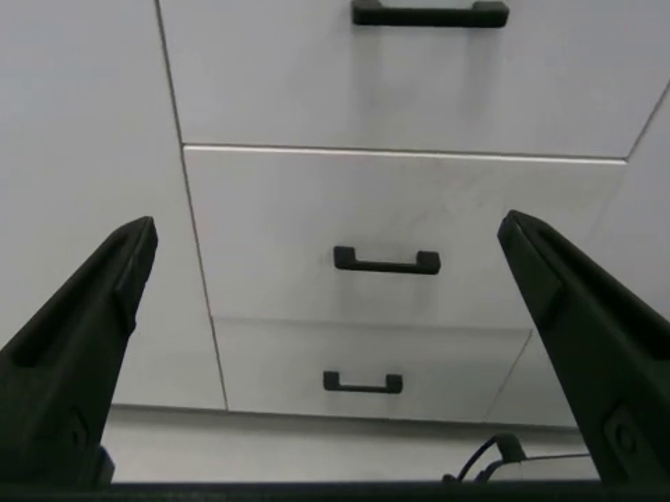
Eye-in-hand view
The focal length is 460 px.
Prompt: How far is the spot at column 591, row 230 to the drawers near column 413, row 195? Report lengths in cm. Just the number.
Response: 17.5

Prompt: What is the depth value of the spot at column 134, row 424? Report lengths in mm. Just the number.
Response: 700

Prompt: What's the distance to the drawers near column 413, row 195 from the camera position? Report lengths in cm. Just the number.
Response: 41.2

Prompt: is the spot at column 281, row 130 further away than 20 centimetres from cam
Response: Yes.

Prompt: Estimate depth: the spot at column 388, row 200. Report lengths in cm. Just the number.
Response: 41.4

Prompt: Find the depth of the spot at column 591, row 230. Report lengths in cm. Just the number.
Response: 44.5

